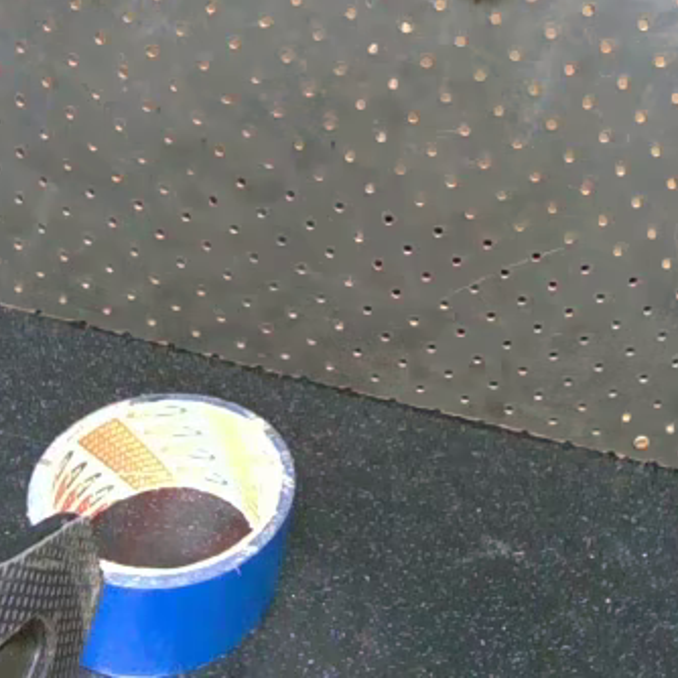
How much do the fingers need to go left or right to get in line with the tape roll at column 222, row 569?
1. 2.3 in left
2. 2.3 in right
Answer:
1. 2.3 in left
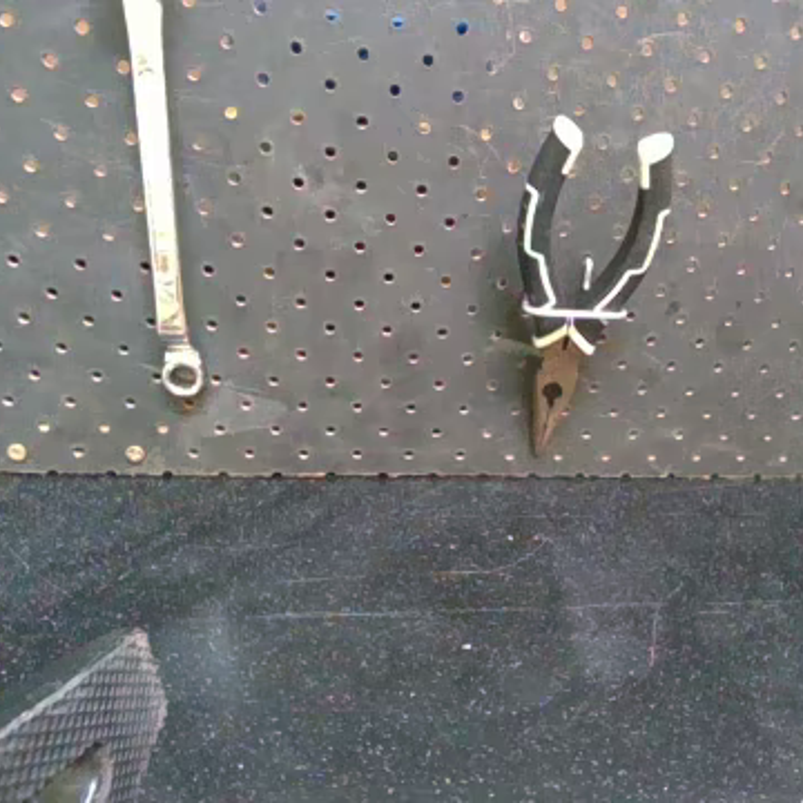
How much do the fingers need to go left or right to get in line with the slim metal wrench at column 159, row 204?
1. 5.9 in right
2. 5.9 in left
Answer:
2. 5.9 in left
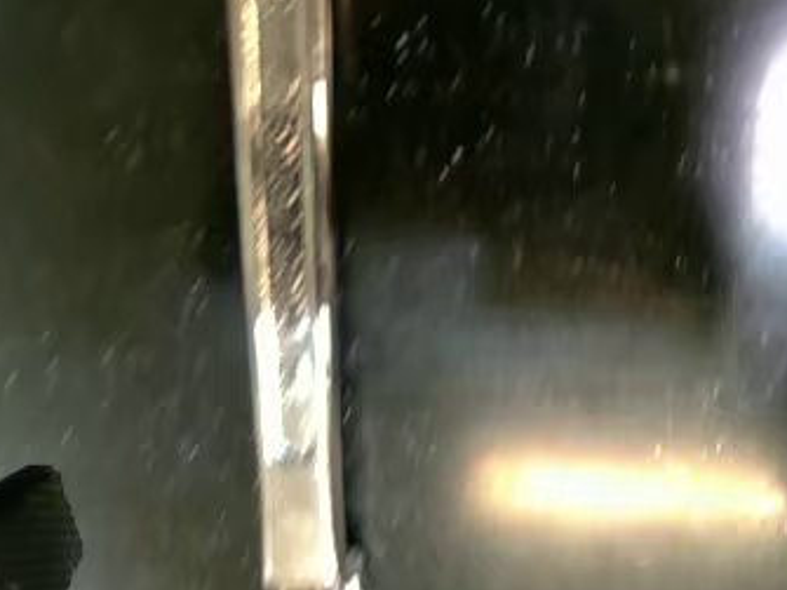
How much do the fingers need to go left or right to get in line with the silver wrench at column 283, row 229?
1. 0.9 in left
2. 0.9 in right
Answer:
1. 0.9 in left
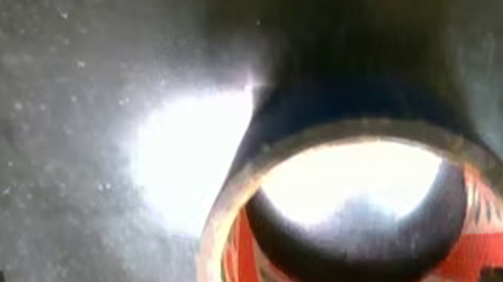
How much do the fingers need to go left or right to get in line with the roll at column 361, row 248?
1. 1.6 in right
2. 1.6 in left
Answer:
1. 1.6 in right
